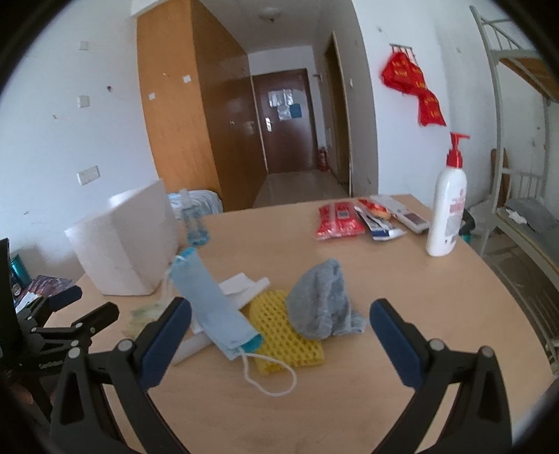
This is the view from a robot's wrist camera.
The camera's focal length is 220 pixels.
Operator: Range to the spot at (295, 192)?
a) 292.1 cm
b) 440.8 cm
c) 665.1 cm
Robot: a) 292.1 cm
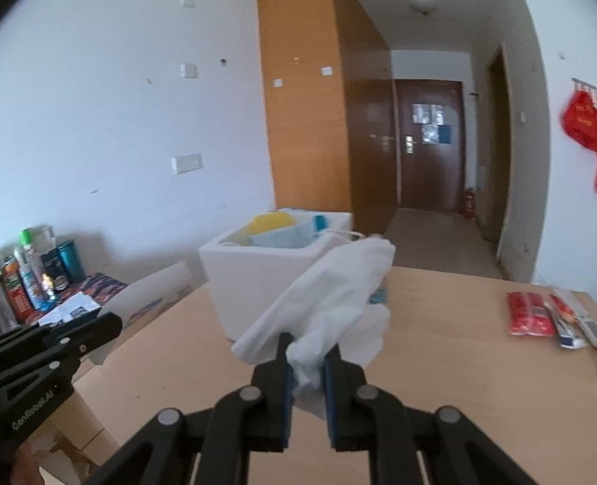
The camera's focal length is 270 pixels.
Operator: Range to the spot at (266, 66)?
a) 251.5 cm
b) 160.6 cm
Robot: b) 160.6 cm
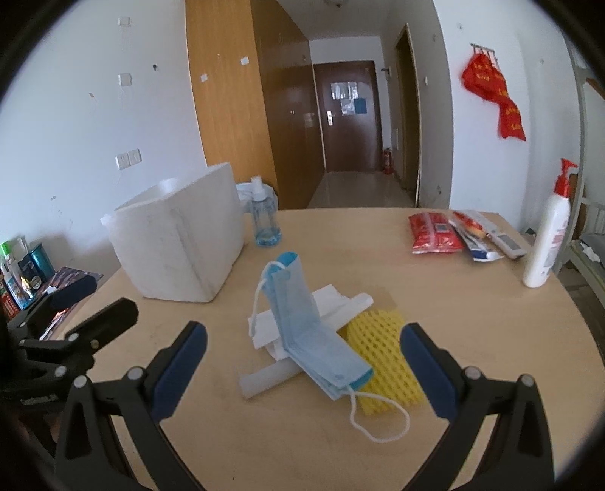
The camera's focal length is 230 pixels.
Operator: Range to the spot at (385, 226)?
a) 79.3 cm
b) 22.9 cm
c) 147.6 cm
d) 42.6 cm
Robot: d) 42.6 cm
